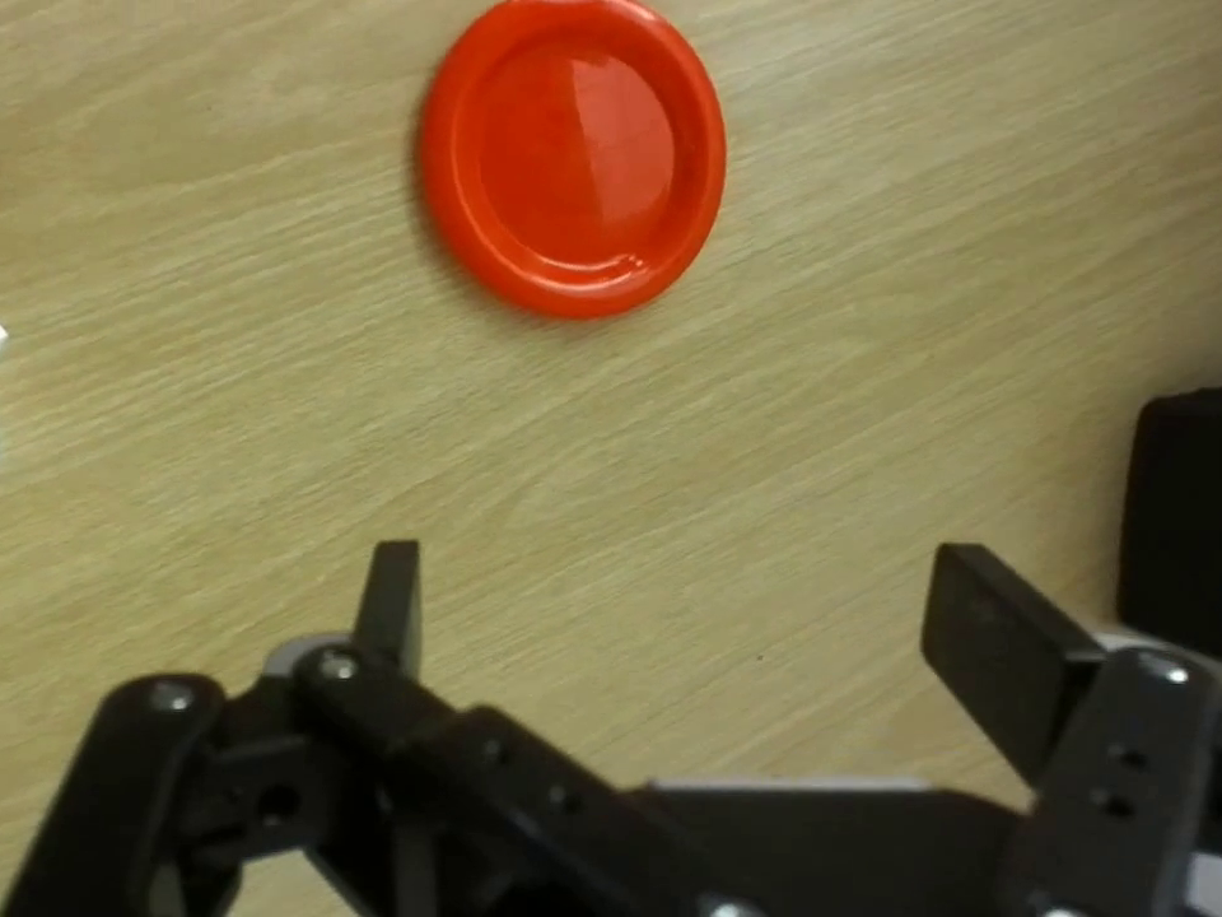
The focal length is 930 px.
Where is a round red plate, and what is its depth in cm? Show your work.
Pixel: (572, 119)
Endpoints: (420, 159), (724, 159)
Size in pixels = 724 - 420 = 304 px
Actual size ≈ 12.8 cm
Depth = focal length × actual size / size in pixels = 930 × 12.8 / 304 = 39.2 cm
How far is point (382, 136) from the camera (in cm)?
36.1
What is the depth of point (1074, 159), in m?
0.463
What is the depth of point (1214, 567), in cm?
49.0
